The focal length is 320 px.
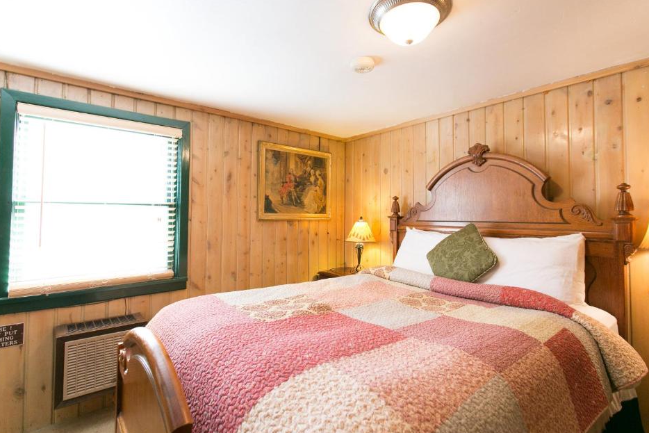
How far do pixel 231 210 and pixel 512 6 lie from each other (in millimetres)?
2526

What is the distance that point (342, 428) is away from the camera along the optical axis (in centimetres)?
75

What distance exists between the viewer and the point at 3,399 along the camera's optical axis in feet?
6.87

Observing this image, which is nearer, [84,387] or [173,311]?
[173,311]

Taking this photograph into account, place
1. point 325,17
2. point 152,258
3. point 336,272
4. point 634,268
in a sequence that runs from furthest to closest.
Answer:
point 336,272 > point 152,258 > point 634,268 > point 325,17

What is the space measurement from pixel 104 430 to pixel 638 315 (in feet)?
11.3

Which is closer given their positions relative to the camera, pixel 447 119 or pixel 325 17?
pixel 325 17

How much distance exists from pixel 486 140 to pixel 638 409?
1.94m

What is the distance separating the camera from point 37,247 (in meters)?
2.21

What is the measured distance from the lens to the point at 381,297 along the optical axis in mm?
1897

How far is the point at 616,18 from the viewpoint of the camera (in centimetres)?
153

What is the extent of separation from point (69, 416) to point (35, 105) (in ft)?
6.92

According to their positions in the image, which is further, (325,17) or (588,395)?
(325,17)

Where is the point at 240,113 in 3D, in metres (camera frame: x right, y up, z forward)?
(-0.79, 0.97, 3.04)

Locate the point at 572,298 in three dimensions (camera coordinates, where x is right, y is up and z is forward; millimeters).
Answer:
(1395, -460, 1805)

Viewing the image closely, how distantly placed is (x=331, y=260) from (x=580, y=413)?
110 inches

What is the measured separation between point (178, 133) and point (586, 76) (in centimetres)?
305

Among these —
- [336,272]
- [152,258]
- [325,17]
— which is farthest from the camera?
[336,272]

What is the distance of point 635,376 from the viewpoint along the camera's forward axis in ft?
4.60

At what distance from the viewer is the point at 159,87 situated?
246 centimetres

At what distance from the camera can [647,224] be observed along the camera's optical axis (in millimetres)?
1874

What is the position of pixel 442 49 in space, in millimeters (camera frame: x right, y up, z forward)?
(690, 971, 1850)

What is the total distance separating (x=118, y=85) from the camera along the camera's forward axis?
2405 millimetres
